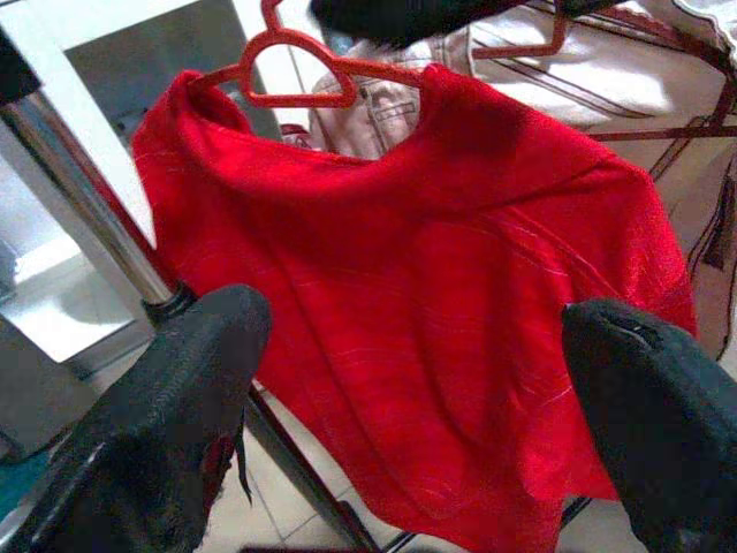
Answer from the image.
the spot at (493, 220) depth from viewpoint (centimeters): 23.8
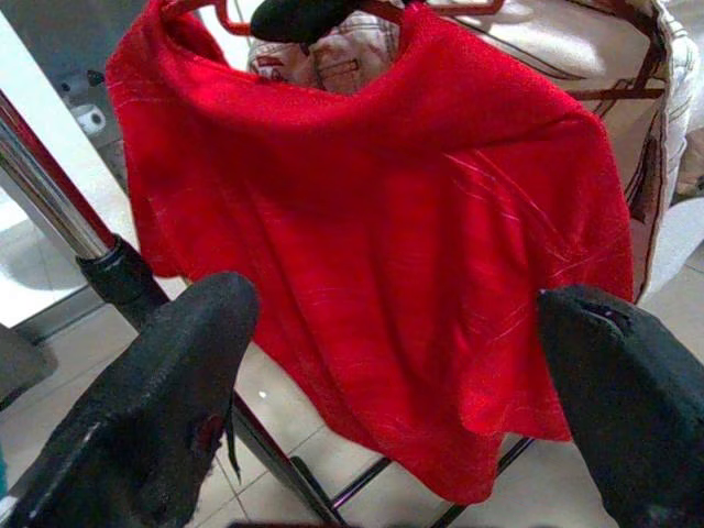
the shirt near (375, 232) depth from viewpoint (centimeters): 29.0
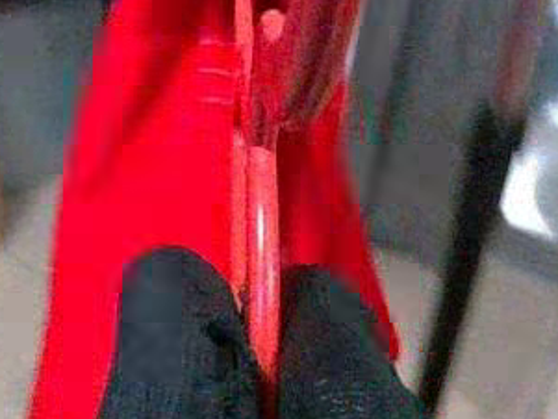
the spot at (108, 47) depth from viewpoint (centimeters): 15.5
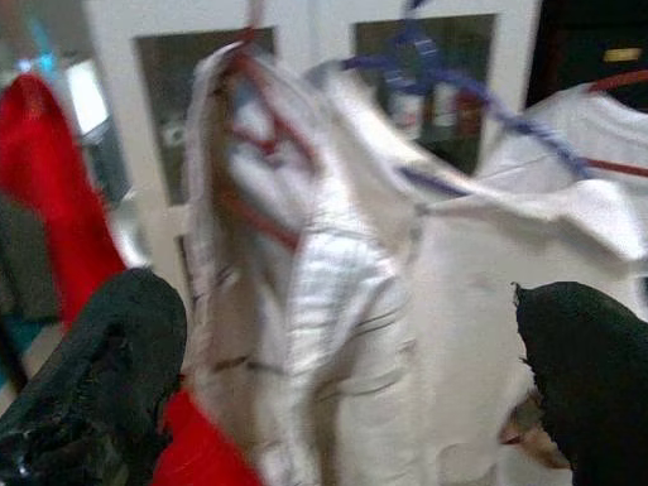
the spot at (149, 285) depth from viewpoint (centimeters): 8.9
